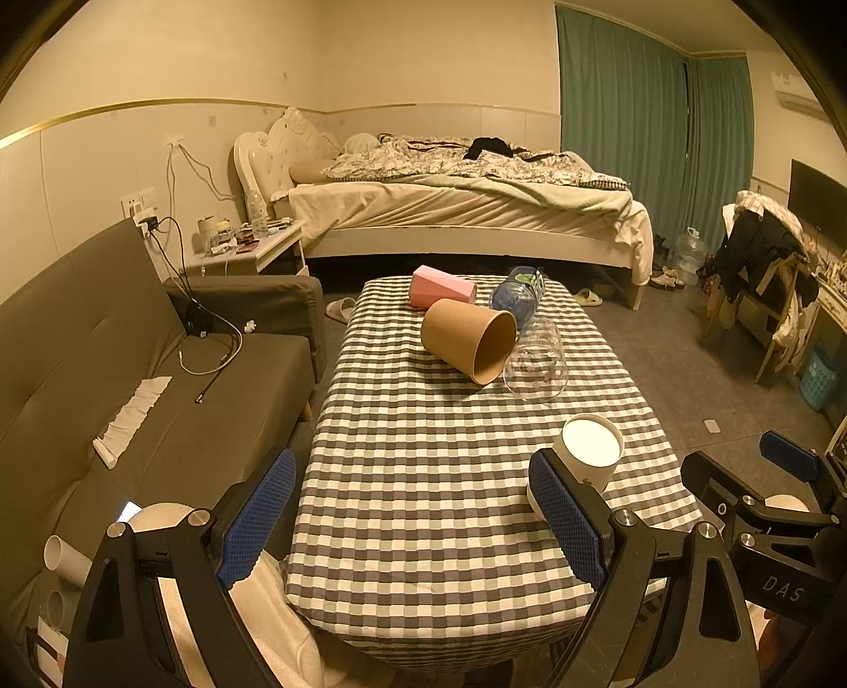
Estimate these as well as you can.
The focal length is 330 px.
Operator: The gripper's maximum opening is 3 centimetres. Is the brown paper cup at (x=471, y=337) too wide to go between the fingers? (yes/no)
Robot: Yes
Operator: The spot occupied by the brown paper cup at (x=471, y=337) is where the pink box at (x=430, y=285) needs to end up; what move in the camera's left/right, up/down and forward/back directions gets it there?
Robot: Right: 3.5 centimetres, down: 9.3 centimetres and back: 15.3 centimetres
